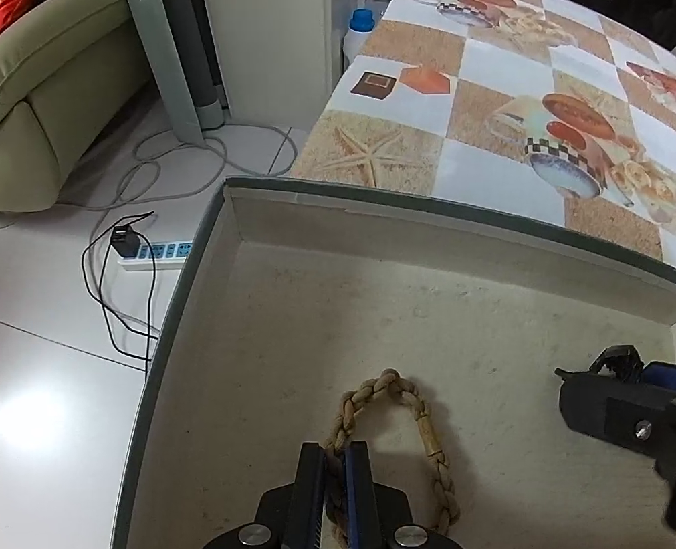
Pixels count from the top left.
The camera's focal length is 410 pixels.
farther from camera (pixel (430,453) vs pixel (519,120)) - Pixel (519,120).
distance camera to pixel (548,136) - 20.8 centimeters.
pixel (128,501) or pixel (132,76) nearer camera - Pixel (128,501).
